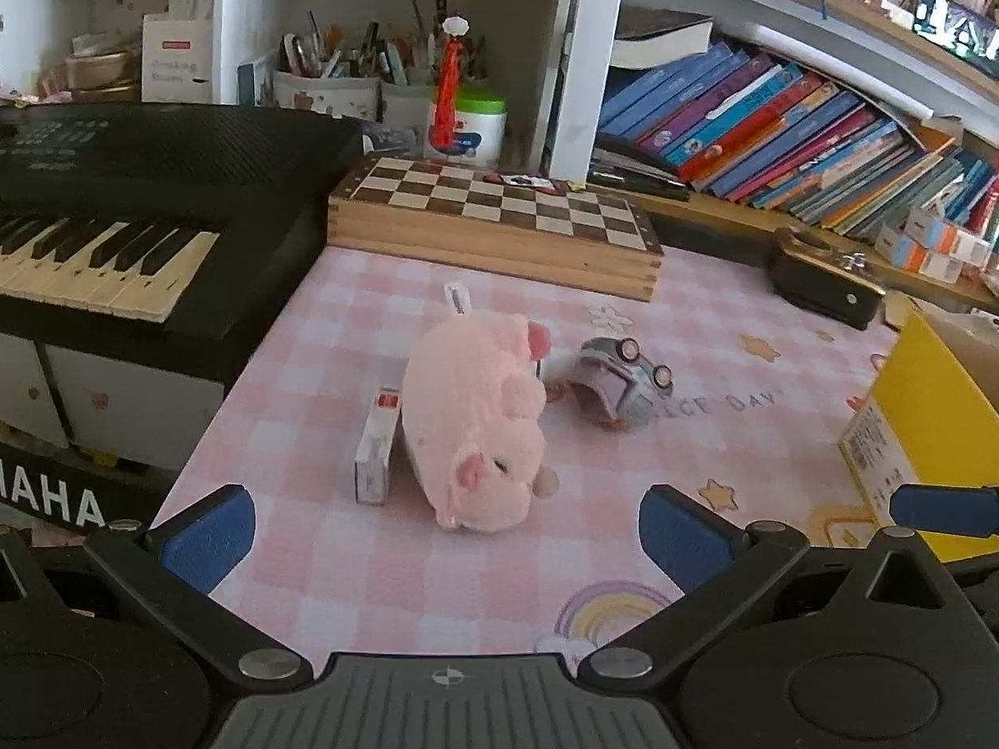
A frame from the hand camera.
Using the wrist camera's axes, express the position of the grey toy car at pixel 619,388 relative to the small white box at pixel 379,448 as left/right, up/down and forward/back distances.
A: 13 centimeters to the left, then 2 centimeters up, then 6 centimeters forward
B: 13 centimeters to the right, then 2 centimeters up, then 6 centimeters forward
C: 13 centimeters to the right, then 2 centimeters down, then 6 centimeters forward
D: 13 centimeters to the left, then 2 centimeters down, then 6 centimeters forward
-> B: 13 centimeters to the right, then 2 centimeters up, then 6 centimeters forward
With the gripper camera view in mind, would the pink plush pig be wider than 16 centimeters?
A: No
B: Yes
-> A: No
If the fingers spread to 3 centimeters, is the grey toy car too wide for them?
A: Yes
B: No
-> A: Yes
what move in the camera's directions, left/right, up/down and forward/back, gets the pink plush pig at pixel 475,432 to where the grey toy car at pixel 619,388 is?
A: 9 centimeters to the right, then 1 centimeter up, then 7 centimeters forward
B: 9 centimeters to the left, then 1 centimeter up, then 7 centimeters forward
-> A: 9 centimeters to the right, then 1 centimeter up, then 7 centimeters forward
